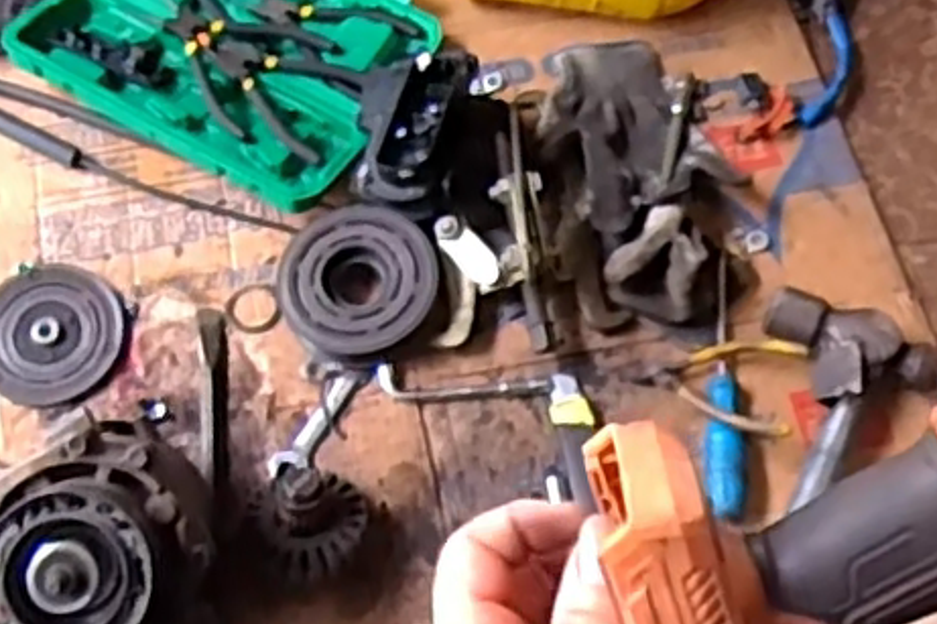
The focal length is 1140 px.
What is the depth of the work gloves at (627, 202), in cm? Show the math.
Edge pixels: (618, 41), (670, 325)
True span ≈ 21.6 cm
Span in the image = sqrt((670 - 618)^2 + (325 - 41)^2) = 289 px
Distance = focal length * true span / span in the image = 1140 * 21.6 / 289 = 85.2 cm
